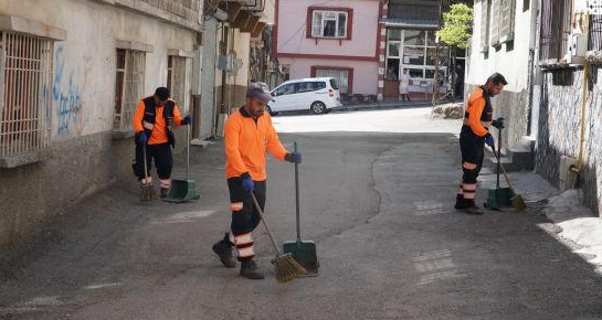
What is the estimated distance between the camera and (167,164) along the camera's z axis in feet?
45.2

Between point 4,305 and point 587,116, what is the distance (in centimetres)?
757

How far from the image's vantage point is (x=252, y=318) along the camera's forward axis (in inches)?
297

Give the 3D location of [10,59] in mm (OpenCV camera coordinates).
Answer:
(-2663, -926, 9473)

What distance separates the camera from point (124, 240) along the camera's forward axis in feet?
35.4

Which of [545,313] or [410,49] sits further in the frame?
[410,49]

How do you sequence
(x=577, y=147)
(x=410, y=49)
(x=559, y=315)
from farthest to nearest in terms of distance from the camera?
(x=410, y=49) → (x=577, y=147) → (x=559, y=315)

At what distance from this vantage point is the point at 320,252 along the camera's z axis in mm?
10225

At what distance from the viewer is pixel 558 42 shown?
586 inches

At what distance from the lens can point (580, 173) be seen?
497 inches

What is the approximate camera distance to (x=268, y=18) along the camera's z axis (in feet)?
106

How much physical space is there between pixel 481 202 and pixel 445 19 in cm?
2632

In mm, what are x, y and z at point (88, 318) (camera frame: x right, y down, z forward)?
(-1542, 1153, 7528)

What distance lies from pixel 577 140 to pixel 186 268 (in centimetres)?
597

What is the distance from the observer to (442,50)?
47098 mm

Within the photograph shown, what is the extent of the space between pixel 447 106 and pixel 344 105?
11.9 metres

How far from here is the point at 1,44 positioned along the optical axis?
30.0 ft

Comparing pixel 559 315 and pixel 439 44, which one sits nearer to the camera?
pixel 559 315

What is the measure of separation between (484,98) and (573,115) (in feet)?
4.95

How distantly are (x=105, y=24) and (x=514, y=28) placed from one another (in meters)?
9.48

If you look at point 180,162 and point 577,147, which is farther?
point 180,162

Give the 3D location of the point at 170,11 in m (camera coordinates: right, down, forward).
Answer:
(-2.22, -2.53, 17.62)

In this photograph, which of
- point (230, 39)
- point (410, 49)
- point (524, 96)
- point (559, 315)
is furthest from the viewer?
point (410, 49)
